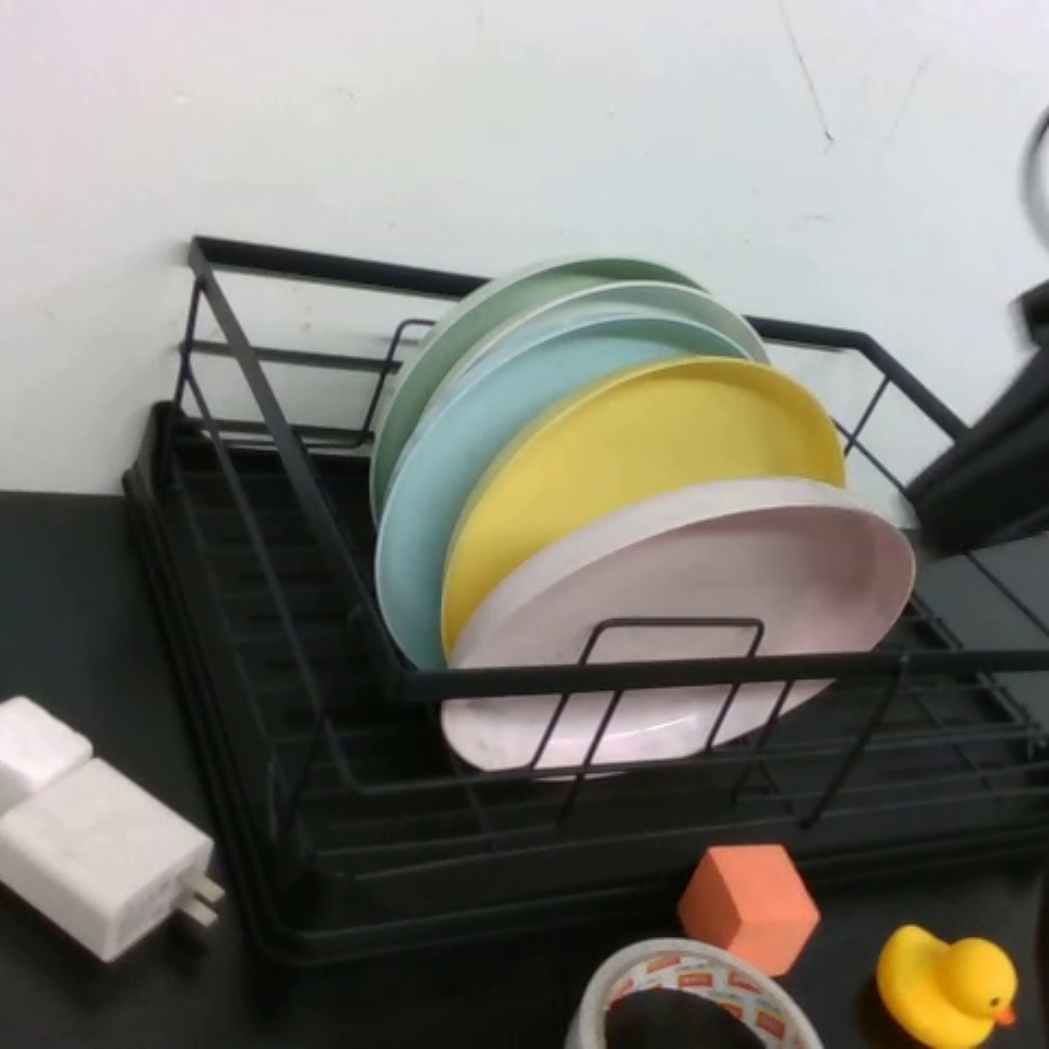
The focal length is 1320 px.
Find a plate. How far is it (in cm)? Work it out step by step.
Location: (676, 425)
Opposite edges: (451, 547), (809, 396)
Size in pixels = √((809 - 451)² + (547 - 396)²) = 389 px
Real size ≈ 16.2 cm
Depth = focal length × real size / size in pixels = 1320 × 16.2 / 389 = 55.0 cm
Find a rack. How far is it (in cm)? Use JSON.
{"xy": [370, 842], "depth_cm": 52.4}
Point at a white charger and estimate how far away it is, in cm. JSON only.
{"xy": [88, 846], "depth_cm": 44.6}
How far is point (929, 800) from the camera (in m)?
0.691
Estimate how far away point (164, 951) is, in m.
0.458
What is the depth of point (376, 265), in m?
0.680
